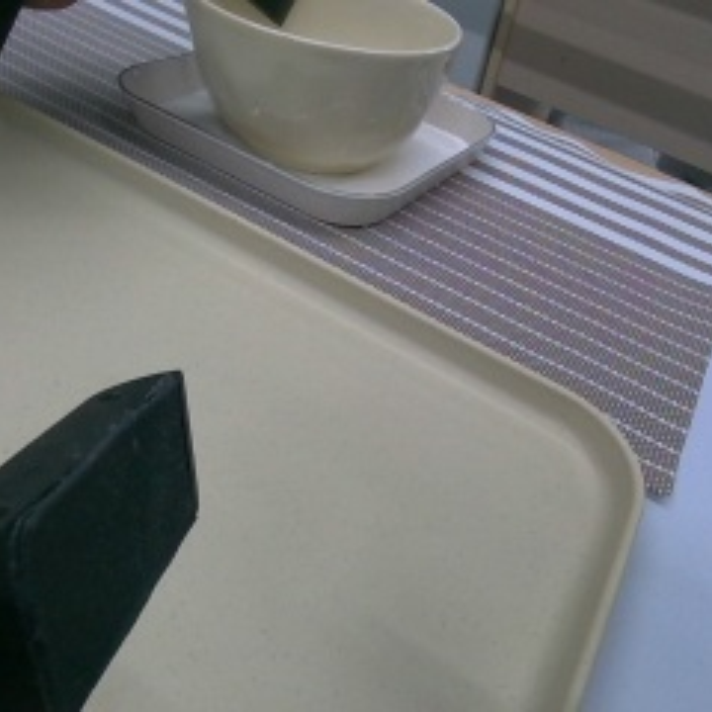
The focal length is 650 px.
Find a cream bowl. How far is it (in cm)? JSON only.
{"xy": [321, 84], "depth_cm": 25.8}
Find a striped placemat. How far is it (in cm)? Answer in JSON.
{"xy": [562, 256], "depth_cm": 29.7}
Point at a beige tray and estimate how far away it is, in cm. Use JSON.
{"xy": [393, 577], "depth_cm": 15.5}
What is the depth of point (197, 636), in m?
0.134
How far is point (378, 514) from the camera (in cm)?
16.7
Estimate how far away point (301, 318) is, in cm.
21.8
